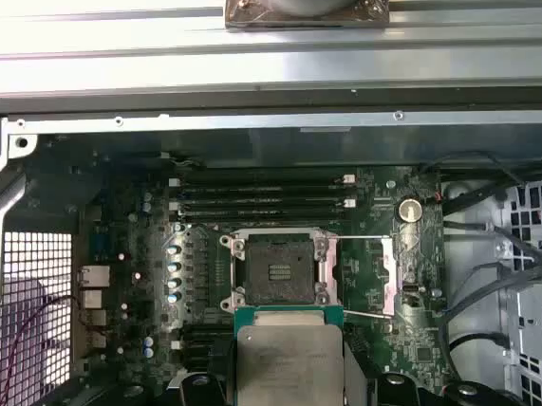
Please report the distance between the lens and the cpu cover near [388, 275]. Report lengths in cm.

32.4 cm

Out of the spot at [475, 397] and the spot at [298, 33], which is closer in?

The spot at [475, 397]

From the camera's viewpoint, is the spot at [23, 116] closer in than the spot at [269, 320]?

No

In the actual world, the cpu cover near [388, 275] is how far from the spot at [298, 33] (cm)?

24.1 cm

